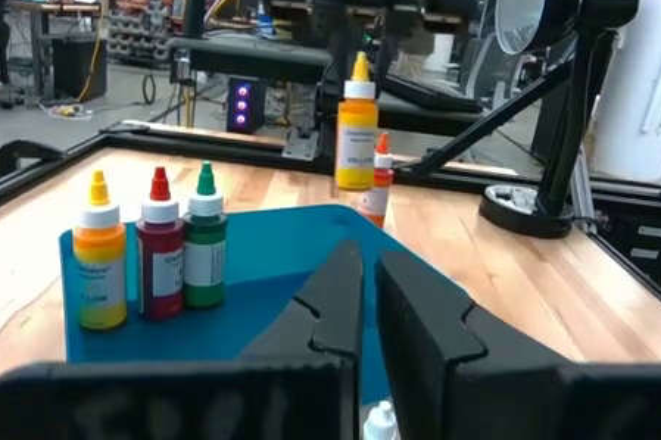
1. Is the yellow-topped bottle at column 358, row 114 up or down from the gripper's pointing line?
down
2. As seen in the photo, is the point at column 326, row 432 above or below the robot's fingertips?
below
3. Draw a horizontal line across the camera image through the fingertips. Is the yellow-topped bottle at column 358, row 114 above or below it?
above
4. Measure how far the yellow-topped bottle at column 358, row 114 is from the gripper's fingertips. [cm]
30.3 centimetres
